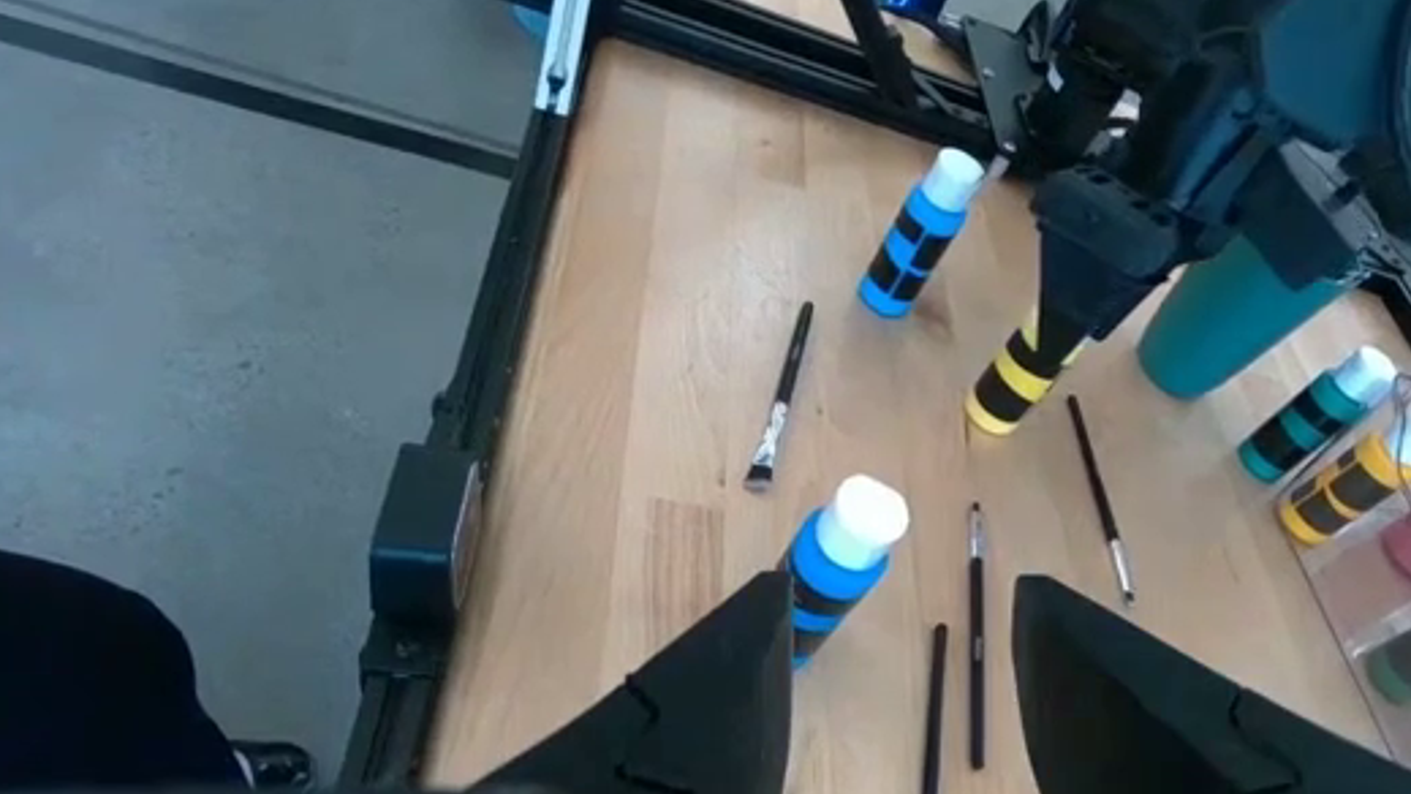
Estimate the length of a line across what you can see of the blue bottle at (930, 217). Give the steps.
Actual span ≈ 10.3 cm
Edge pixels: (873, 310), (969, 156)
Apparent span = √((969 − 873)² + (310 − 156)²) = 181 px
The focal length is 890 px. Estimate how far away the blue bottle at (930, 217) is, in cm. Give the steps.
Depth = focal length × actual span ÷ apparent span = 890 × 10.3 ÷ 181 = 50.6 cm
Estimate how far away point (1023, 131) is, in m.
0.680
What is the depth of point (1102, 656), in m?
0.081
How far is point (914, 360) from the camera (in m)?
0.511
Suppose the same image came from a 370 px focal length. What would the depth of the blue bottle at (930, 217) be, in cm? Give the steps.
Depth = focal length × actual span ÷ apparent span = 370 × 10.3 ÷ 181 = 21.1 cm
